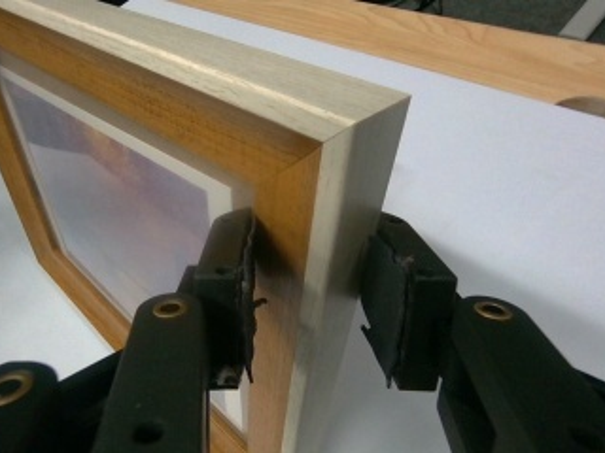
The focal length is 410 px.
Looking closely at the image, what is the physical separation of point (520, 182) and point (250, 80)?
240 mm

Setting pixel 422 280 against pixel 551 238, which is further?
pixel 551 238

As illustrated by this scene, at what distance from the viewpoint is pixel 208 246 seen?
3.21 inches

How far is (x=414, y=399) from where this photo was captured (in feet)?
0.699

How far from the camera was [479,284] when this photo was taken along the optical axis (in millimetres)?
240

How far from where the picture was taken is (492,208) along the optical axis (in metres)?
0.266

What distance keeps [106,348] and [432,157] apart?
25.6 cm

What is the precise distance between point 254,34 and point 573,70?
289 mm

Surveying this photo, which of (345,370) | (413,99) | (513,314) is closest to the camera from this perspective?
(513,314)

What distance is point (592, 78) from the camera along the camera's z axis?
0.334 m

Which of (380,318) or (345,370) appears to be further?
(345,370)

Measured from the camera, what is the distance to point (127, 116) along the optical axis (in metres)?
0.142

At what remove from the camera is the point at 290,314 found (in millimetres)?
97

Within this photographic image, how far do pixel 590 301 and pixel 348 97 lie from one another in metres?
0.211

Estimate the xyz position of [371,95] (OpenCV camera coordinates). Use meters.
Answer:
(0.014, -0.026, 0.084)

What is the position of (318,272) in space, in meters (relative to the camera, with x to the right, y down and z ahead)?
(0.003, 0.010, 0.088)

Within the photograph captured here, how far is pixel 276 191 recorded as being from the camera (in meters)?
0.088

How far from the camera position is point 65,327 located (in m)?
0.273

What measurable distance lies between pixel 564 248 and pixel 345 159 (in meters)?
0.220

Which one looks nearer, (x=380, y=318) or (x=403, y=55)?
(x=380, y=318)

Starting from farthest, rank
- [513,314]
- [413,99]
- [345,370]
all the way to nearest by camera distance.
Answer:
1. [413,99]
2. [345,370]
3. [513,314]

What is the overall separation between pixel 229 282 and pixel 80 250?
0.225 metres

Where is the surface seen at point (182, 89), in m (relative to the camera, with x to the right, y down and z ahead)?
(-0.030, -0.034, 0.099)
